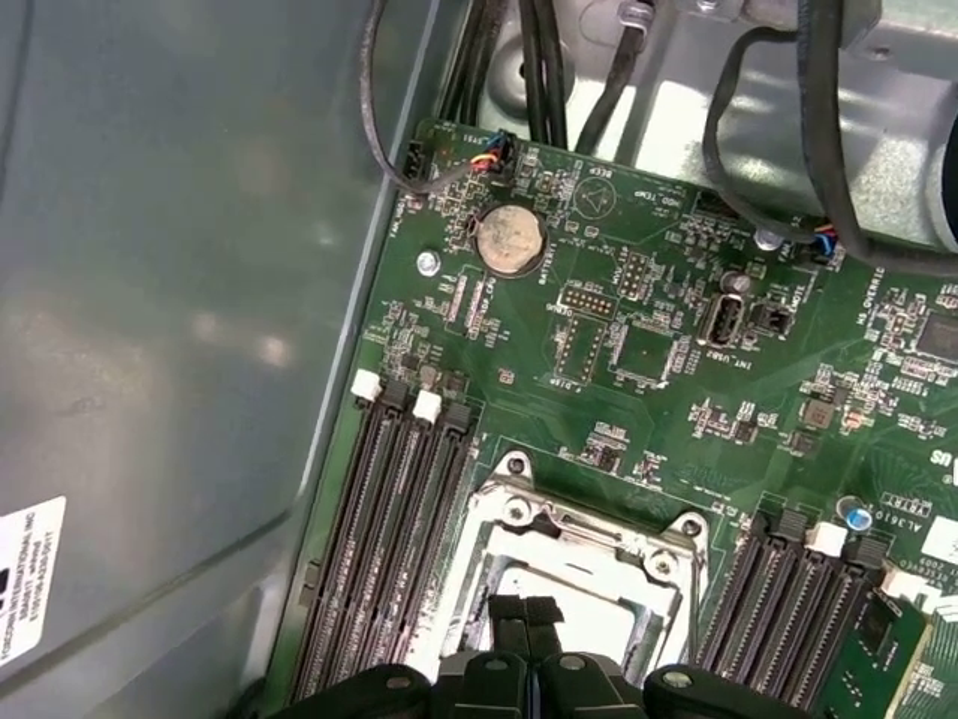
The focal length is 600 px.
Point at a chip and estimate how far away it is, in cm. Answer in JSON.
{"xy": [939, 336], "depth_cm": 16.0}
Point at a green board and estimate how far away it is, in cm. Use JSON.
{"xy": [644, 423], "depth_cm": 17.9}
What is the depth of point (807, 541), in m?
0.16
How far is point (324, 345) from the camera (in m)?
0.18
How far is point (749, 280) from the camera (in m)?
0.16
